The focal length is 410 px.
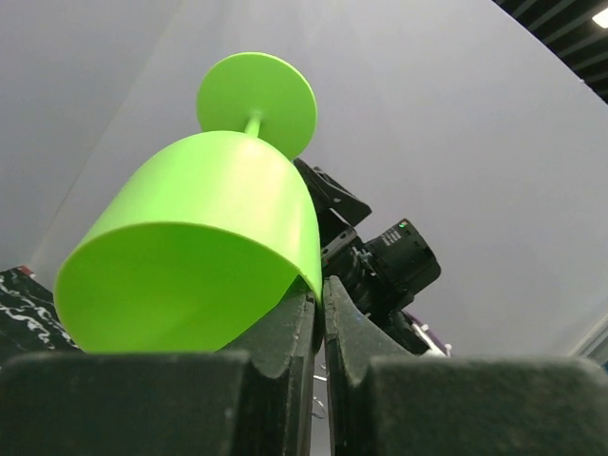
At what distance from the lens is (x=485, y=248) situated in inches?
30.12

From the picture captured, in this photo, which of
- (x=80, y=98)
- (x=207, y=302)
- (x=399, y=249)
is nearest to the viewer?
(x=207, y=302)

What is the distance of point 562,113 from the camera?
0.696 metres

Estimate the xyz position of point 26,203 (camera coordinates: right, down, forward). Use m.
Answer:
(-0.523, -0.045, 0.796)

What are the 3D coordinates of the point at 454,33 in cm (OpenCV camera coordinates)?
(25.9, -33.3, 69.0)

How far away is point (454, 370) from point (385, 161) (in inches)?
29.40

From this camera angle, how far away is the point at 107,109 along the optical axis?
816mm

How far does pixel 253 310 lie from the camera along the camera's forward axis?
0.534ft

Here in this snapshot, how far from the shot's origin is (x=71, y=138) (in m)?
0.786

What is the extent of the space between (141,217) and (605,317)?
0.935 m

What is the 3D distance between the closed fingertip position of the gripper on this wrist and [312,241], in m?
0.016

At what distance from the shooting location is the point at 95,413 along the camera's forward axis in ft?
0.103

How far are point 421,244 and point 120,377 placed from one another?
0.394 m

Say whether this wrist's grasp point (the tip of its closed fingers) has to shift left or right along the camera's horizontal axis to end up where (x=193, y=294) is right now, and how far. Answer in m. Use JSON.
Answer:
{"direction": "left", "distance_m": 0.048}

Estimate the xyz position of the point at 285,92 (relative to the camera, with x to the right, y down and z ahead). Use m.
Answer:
(-0.011, -0.080, 0.245)

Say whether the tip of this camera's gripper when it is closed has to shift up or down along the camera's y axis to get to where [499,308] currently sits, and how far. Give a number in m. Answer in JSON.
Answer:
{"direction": "down", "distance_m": 0.139}

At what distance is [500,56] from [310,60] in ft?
1.085

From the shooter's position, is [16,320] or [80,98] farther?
[16,320]

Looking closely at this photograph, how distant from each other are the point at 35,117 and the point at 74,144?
0.126 metres

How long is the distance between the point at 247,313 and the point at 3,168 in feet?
2.373

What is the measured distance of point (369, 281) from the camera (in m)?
0.409

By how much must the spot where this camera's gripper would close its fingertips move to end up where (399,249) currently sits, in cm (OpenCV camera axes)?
(9.0, 0.2, 25.7)

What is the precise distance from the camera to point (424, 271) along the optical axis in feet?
1.361

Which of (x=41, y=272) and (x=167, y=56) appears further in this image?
(x=41, y=272)

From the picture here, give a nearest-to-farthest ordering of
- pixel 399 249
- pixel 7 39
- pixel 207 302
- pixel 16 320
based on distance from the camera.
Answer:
pixel 207 302 → pixel 399 249 → pixel 7 39 → pixel 16 320

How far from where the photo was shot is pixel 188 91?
806 mm

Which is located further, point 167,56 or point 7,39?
point 167,56
